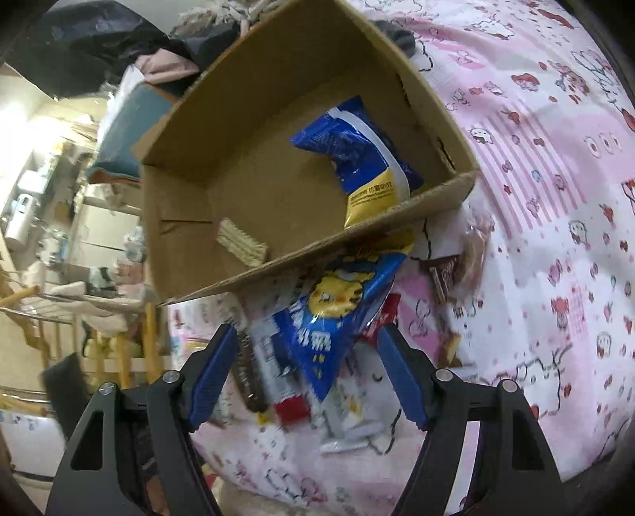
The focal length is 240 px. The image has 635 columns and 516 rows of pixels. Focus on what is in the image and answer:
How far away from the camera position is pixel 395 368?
89 millimetres

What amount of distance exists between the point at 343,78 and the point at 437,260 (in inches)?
7.73

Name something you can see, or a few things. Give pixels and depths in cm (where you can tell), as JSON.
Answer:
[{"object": "blue bag", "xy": [365, 159], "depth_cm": 15.8}, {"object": "cardboard box", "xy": [316, 250]}, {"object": "brown wrapper", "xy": [449, 274], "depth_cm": 14.8}, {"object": "wafer pack", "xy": [242, 240], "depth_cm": 26.5}]

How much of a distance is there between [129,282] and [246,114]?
7.612 ft

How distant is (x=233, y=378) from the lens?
0.26 meters

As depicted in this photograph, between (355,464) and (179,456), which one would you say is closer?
(179,456)

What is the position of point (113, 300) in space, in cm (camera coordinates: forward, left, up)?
(120.3, 125.2, -23.4)

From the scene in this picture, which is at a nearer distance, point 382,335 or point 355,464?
point 382,335

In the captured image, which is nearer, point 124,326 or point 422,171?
point 422,171

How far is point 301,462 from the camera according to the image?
0.596 feet

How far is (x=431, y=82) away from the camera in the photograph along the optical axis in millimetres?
167

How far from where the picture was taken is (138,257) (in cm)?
195.9

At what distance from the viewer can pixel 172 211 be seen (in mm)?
262

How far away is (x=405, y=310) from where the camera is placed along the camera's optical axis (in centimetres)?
16.9

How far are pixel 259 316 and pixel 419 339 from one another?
16.3 centimetres

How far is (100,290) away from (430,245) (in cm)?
252.9

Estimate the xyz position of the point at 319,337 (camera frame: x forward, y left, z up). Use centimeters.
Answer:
(13.5, -0.7, -4.2)

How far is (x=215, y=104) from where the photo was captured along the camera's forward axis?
0.20m
